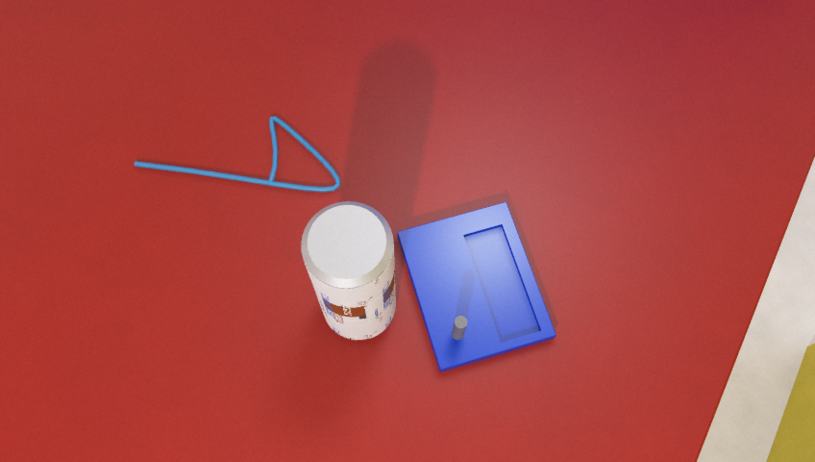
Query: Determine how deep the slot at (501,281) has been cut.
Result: around 0.005 m
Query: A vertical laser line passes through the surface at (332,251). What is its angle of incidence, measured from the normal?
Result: around 0 degrees
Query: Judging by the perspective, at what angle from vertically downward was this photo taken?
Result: around 21 degrees
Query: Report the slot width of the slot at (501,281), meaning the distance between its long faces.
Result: around 0.030 m
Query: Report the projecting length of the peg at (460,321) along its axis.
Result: around 0.033 m
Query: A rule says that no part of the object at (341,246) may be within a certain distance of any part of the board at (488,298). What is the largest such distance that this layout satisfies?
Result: around 0.015 m
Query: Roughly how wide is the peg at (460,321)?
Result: around 0.009 m
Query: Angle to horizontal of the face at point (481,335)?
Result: around 0 degrees
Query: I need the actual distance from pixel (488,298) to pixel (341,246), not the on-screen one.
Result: around 0.161 m
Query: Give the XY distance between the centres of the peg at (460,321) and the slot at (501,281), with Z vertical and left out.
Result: around 0.051 m
